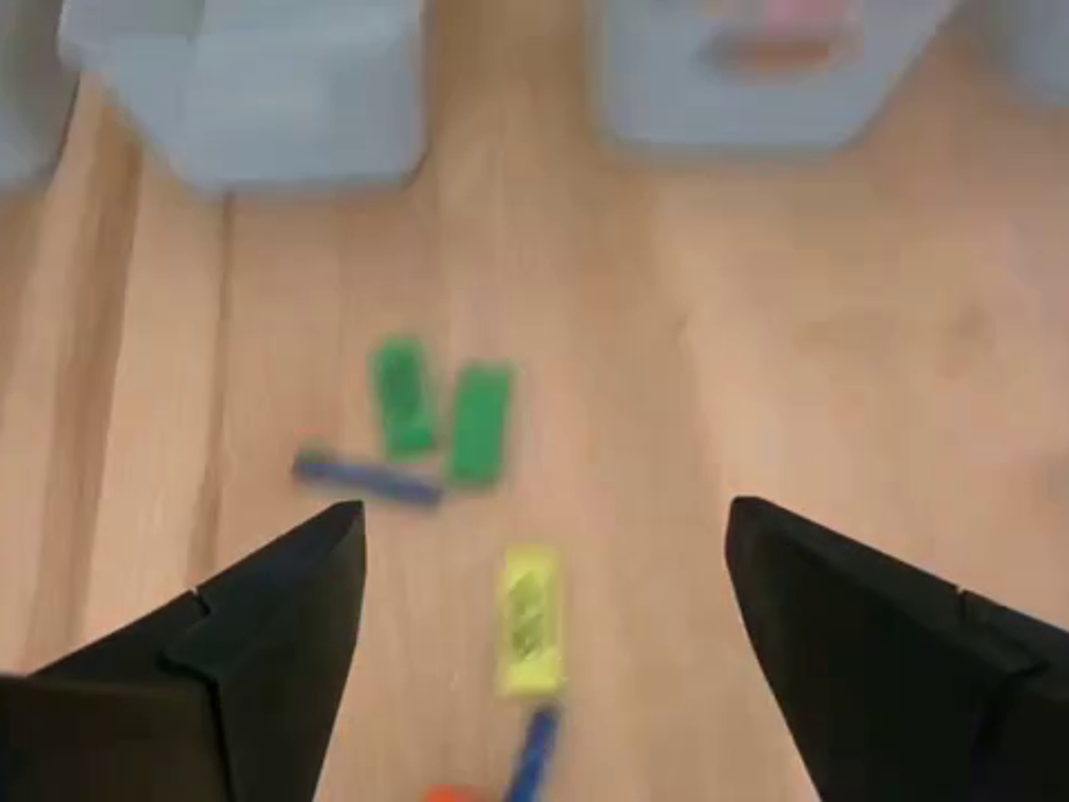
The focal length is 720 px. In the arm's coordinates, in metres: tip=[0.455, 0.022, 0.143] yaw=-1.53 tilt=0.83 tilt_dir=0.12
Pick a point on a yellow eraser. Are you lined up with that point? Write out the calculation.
Yellow eraser: pixel (528, 600)
Going straight down, the gripper lands at: (547, 658)
Error right in the picture ~ -0.005 m
Error up in the picture ~ 0.019 m
Picture right, in the arm's axes = (cos(yaw), sin(yaw)) = (cos(-1.53), sin(-1.53)) = (0.041, -0.999)
Picture up, in the arm's axes = (-sin(yaw), cos(yaw)) = (0.999, 0.041)
Move = error right * picture right + error up * picture up = -0.005 * (0.041, -0.999) + 0.019 * (0.999, 0.041) = (0.019, 0.006) m
Goal = tip + move = (0.455, 0.022) + (0.019, 0.006) = (0.474, 0.028) m
Length of the move = sqrt(0.019**2 + 0.006**2) = 0.01992 m
Lined up (within 0.02 m)? 0.01992 < 0.02, so yes
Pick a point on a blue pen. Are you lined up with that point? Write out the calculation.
Blue pen: pixel (366, 473)
Going straight down, the gripper lands at: (547, 658)
Error right in the picture ~ -0.063 m
Error up in the picture ~ 0.066 m
Picture right, in the arm's axes = (cos(yaw), sin(yaw)) = (cos(-1.53), sin(-1.53)) = (0.041, -0.999)
Picture up, in the arm's axes = (-sin(yaw), cos(yaw)) = (0.999, 0.041)
Move = error right * picture right + error up * picture up = -0.063 * (0.041, -0.999) + 0.066 * (0.999, 0.041) = (0.063, 0.066) m
Goal = tip + move = (0.455, 0.022) + (0.063, 0.066) = (0.518, 0.088) m
Length of the move = sqrt(0.063**2 + 0.066**2) = 0.091 m
Lined up (within 0.02 m)? 0.091 >= 0.02, so no
